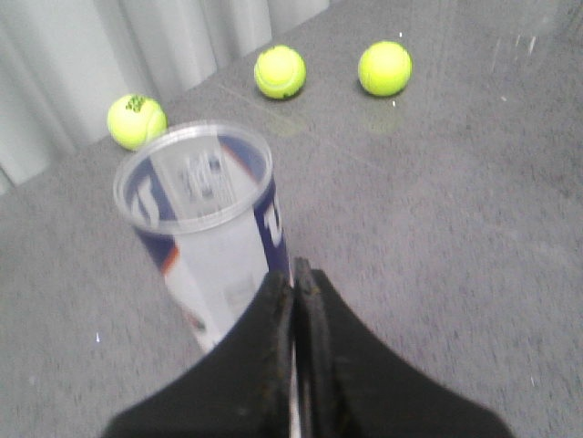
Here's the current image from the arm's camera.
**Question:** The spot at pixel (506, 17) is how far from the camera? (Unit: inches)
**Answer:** About 26.9 in.

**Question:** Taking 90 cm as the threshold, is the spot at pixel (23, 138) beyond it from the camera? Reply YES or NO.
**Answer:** NO.

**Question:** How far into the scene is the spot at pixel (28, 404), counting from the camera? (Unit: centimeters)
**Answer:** About 35.0 cm.

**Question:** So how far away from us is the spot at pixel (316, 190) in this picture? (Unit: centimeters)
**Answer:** About 47.6 cm.

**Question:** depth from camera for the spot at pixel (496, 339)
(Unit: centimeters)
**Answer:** About 34.8 cm.

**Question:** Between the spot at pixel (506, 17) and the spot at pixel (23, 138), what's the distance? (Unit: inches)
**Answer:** About 27.0 in.

